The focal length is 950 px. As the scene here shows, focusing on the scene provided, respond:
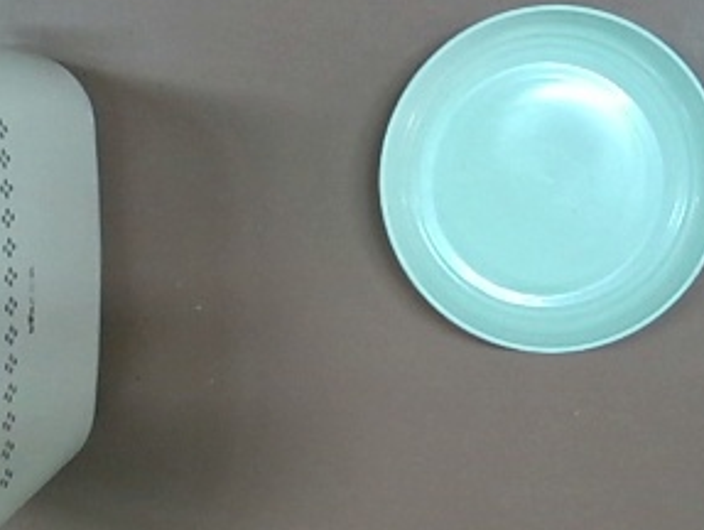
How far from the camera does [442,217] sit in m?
0.557

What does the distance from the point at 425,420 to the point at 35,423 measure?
0.746 ft

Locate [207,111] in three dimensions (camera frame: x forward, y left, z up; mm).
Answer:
(565, 86, 92)

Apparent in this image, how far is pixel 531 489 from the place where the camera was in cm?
58.4

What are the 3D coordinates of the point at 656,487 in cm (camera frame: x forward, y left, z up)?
(58.1, -18.6, -13.5)

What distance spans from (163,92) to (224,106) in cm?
3.7

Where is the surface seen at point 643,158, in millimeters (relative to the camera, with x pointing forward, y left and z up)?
(549, -172, 63)

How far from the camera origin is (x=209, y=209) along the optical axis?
1.878 ft

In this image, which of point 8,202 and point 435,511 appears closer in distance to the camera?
point 8,202

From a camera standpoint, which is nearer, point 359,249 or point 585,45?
point 585,45

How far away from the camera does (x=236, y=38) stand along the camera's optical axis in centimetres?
55.9

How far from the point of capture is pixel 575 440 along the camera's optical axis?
1.901 feet

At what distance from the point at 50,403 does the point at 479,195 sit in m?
0.261

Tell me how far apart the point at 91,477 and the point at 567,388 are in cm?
29.5

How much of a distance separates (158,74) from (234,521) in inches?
10.80

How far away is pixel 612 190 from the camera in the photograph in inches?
21.78

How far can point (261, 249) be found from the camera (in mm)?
574

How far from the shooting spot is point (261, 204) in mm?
571

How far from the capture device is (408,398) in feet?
1.905

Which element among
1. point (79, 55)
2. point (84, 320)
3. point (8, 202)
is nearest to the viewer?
point (8, 202)

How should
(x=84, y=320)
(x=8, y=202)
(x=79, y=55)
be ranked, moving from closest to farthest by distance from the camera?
(x=8, y=202)
(x=84, y=320)
(x=79, y=55)

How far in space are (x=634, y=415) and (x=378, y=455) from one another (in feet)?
0.514
